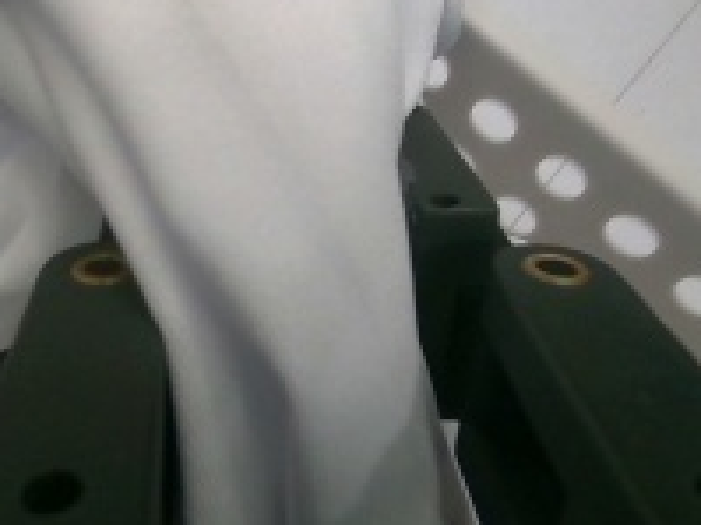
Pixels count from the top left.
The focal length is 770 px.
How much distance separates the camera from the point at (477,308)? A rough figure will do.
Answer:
It's roughly 9 cm from the lens.
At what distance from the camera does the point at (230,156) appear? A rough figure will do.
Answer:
Depth: 7 cm.
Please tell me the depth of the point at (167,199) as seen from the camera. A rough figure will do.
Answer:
Around 7 cm.
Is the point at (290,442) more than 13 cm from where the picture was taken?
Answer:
No.
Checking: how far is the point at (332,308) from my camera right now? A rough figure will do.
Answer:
Estimated at 7 cm.
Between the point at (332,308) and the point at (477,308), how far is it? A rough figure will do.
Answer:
2 cm or so.
